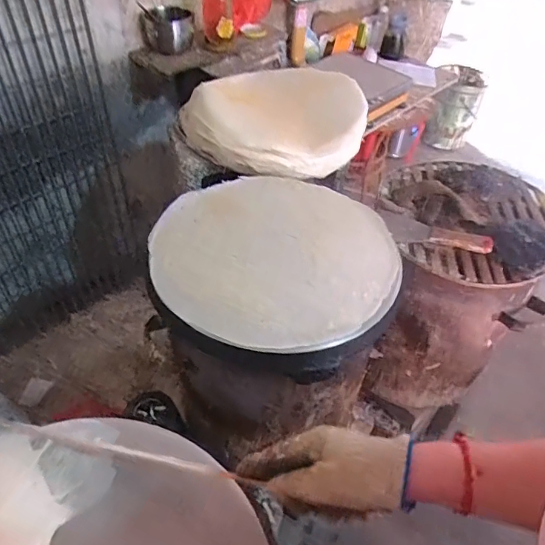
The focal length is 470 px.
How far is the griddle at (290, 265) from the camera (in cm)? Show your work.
Edges: (148, 277), (403, 277)
Actual size ≈ 39.8 cm
Size in the image = 403 − 148 = 255 px
Distance = focal length × actual size / size in the image = 470 × 39.8 / 255 = 73.4 cm
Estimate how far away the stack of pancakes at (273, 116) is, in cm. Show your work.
Edges: (179, 121), (367, 121)
Actual size ≈ 40.5 cm
Size in the image = 367 − 179 = 188 px
Distance = focal length × actual size / size in the image = 470 × 40.5 / 188 = 101.2 cm
